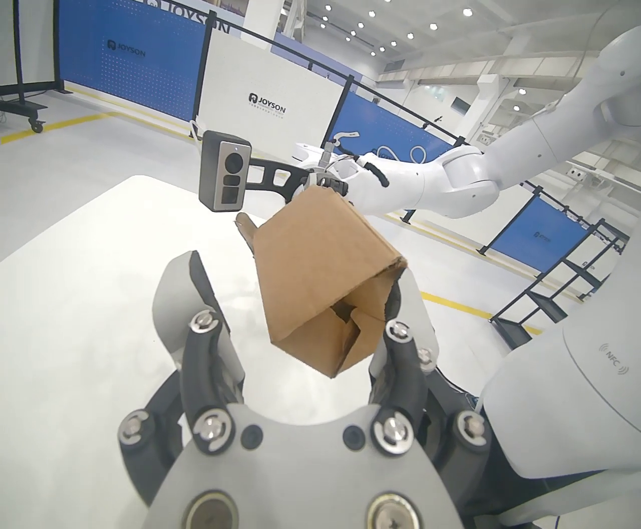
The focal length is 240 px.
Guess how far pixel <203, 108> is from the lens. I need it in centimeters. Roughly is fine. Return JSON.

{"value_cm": 255}

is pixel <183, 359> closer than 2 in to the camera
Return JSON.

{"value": false}

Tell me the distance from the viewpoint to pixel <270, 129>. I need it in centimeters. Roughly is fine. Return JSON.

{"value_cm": 267}

